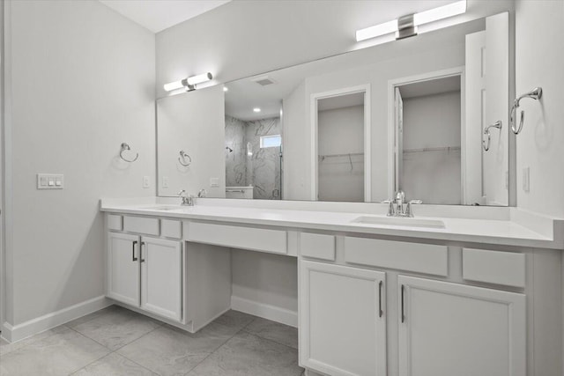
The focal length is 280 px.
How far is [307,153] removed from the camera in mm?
1985

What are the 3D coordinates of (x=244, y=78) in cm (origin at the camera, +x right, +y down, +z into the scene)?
(-30, -88, 226)

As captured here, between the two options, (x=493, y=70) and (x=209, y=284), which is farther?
(x=209, y=284)

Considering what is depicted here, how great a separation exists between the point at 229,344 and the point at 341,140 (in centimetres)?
152

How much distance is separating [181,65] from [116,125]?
800 mm

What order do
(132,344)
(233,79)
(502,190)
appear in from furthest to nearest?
(233,79)
(132,344)
(502,190)

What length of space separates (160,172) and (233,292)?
1367mm

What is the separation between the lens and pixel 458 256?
1097 mm

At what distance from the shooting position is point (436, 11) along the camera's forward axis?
1576mm

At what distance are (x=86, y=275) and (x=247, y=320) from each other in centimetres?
134

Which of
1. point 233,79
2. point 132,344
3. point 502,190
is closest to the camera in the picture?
point 502,190

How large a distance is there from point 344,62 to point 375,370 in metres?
1.75

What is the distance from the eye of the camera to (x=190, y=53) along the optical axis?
2.57 metres

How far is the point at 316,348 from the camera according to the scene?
140 cm

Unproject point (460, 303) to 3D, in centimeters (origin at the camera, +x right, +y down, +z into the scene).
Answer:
(69, 44, 109)

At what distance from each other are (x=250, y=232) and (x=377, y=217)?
2.41 ft

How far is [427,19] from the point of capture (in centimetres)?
160

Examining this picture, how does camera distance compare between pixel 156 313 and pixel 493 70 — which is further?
pixel 156 313

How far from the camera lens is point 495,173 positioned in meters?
1.49

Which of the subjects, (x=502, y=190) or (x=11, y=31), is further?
(x=11, y=31)

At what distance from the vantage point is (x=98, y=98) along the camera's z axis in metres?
2.33

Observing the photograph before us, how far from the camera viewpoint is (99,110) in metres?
2.33

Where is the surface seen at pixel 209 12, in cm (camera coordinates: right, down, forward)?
(-63, -152, 245)
